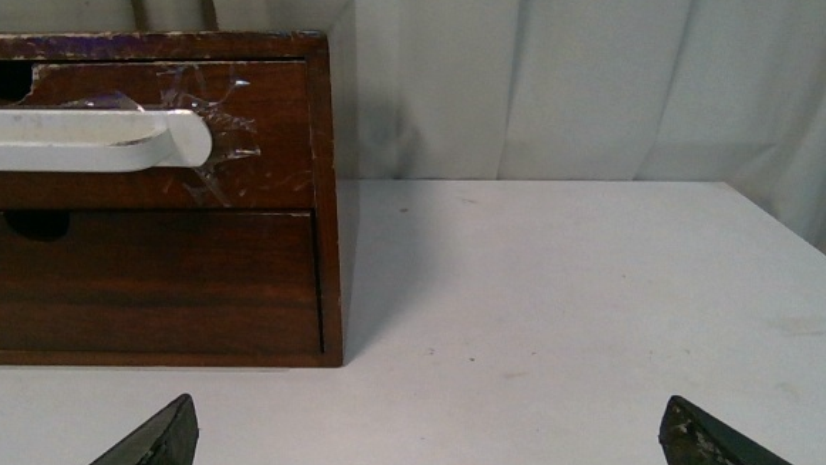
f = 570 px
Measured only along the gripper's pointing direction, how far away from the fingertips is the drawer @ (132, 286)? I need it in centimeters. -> approx. 22.8 cm
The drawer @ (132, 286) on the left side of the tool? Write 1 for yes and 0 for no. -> 1
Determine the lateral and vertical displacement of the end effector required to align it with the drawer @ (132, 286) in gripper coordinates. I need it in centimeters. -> left 15.8 cm, down 10.9 cm
